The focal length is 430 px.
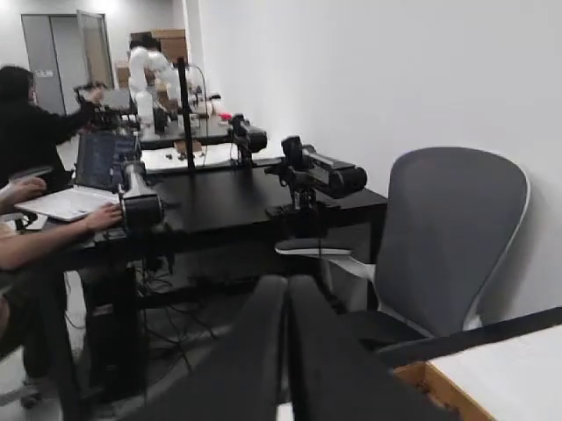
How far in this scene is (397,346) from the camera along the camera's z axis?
0.750 m

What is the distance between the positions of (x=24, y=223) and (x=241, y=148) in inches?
38.41

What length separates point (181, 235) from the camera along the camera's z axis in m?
1.298

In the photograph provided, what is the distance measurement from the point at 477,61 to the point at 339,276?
4.052 feet

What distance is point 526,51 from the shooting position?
938mm

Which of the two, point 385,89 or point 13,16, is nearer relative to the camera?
point 385,89

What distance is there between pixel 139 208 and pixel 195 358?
3.415ft

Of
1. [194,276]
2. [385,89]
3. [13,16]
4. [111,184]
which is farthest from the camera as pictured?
[13,16]

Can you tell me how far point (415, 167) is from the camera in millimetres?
1274

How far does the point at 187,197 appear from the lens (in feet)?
5.356

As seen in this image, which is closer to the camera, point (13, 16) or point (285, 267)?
point (285, 267)

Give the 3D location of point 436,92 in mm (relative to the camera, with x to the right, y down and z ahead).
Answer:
(434, -278, 1220)

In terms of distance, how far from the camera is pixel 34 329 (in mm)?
1344

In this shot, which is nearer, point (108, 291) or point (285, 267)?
point (108, 291)

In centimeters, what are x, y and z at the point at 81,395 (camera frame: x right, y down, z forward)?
(-69.7, 70.9, 152.4)

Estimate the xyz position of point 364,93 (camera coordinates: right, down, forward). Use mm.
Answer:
(303, -359, 1581)

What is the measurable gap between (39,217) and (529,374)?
4.562ft

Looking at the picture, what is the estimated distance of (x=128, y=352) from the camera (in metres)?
1.564

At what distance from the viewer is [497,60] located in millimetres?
1014

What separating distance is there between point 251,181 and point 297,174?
1.661ft

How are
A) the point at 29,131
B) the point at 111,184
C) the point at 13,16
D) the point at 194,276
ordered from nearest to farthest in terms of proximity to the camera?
the point at 111,184, the point at 29,131, the point at 194,276, the point at 13,16

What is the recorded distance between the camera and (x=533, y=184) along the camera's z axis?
973 millimetres

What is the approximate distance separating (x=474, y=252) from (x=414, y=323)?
38.0 centimetres
